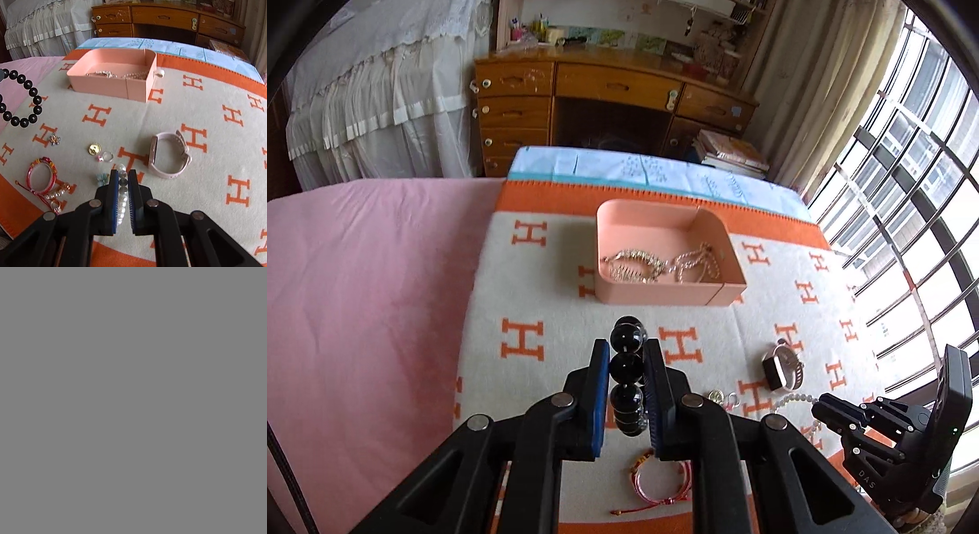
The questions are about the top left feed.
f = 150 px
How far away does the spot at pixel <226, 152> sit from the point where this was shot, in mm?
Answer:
Around 205 mm
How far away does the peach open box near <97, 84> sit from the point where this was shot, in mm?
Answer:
Around 268 mm
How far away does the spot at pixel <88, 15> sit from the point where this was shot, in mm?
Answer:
Around 976 mm
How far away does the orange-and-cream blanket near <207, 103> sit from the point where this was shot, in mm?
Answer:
Around 265 mm
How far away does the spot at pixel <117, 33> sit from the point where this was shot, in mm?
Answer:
Around 1033 mm
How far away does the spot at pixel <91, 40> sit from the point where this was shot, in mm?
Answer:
Around 490 mm
